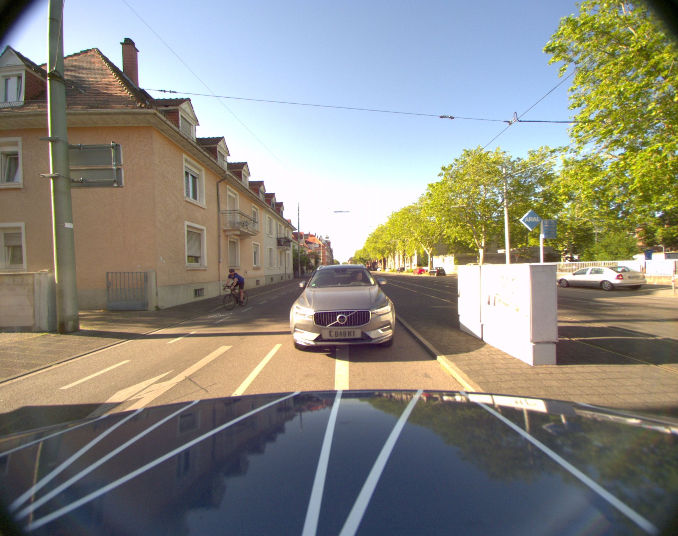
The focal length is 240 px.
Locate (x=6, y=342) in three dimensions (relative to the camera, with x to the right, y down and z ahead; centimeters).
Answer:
(-773, 167, 552)

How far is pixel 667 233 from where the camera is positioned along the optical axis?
35329 millimetres

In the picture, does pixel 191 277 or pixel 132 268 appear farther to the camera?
pixel 191 277

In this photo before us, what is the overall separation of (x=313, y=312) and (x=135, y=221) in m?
9.41

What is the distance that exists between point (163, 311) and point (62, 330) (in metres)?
3.75

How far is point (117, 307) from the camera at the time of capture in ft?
29.1

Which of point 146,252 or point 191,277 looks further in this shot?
point 191,277

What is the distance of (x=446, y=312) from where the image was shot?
26.1ft

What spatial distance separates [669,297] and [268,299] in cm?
2000

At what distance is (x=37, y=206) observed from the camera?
9189 millimetres

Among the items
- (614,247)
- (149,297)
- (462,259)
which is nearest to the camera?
(149,297)

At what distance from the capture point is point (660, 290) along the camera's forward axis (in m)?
12.9

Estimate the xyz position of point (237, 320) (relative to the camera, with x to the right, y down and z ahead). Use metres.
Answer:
(-3.63, 1.74, 8.40)

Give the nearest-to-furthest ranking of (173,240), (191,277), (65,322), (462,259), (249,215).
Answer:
(65,322) < (173,240) < (191,277) < (249,215) < (462,259)

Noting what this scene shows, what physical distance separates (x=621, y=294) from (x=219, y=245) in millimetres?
22408

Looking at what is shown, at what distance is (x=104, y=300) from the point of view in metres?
9.23

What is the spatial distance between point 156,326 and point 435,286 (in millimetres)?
15945

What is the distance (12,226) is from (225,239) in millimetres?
7904

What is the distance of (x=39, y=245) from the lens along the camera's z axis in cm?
925

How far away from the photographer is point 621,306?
8255 mm

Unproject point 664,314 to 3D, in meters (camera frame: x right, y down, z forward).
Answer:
(9.32, 1.26, 6.85)

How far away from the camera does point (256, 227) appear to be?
20.8 meters

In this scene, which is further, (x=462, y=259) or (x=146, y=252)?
(x=462, y=259)
